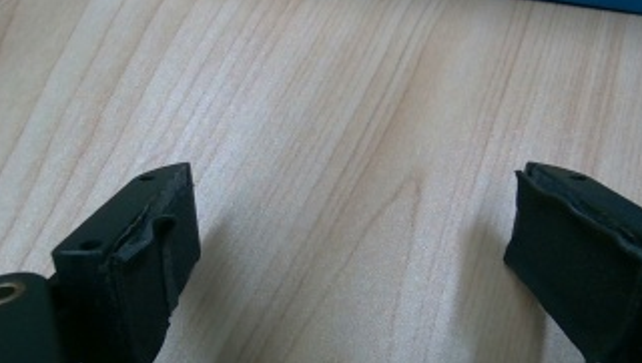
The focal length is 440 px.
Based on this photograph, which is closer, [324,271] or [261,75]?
[324,271]

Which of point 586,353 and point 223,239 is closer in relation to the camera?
point 586,353

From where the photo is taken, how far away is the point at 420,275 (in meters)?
0.10

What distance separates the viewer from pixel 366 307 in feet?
0.32

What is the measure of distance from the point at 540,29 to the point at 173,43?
0.11 metres

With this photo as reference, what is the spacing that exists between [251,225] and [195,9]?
74 mm

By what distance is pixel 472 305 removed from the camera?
0.315 feet

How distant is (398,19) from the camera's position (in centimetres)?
13.4

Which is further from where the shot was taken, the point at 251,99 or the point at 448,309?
the point at 251,99

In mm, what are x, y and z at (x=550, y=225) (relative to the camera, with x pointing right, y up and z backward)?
(41, -8, -77)

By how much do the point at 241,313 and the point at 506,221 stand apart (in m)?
0.07

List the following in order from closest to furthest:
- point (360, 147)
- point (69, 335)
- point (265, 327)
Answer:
point (69, 335) → point (265, 327) → point (360, 147)

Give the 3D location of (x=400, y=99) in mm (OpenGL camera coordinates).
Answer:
(22, 23, -121)

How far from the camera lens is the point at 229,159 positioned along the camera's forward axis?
113 mm

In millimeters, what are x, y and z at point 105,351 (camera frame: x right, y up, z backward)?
(-33, -26, -65)

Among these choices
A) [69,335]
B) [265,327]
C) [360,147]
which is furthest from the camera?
[360,147]

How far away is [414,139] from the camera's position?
115 millimetres

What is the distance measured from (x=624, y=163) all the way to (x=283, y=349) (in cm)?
9.8

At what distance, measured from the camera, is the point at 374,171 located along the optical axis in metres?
0.11

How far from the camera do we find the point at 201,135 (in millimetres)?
116

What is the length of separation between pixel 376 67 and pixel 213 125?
0.159 feet

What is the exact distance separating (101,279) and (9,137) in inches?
3.10

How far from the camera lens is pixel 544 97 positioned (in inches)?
4.78
